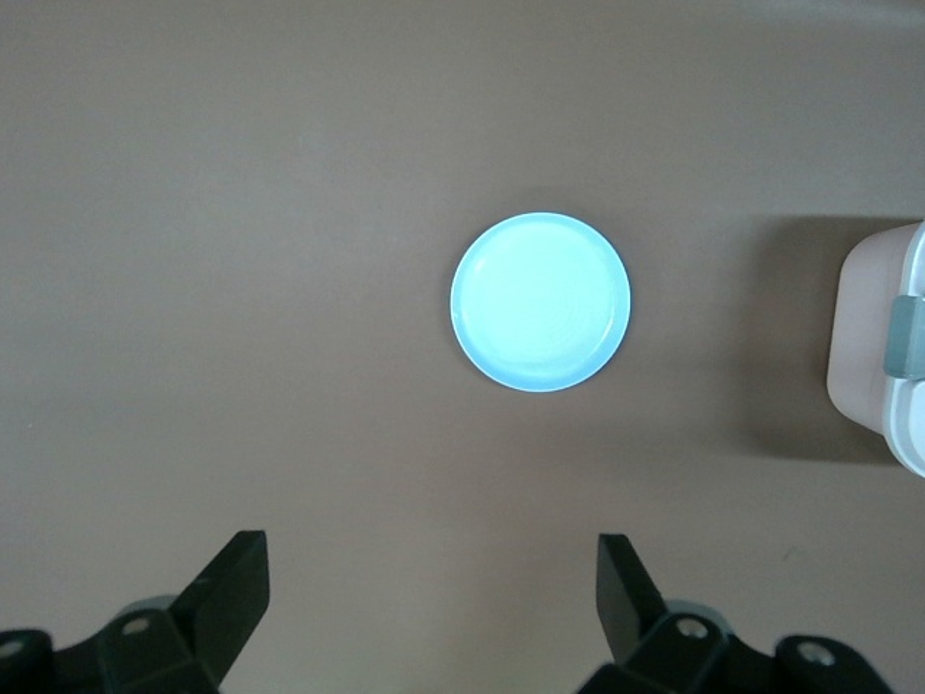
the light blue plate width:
186mm.
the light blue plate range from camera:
592mm.
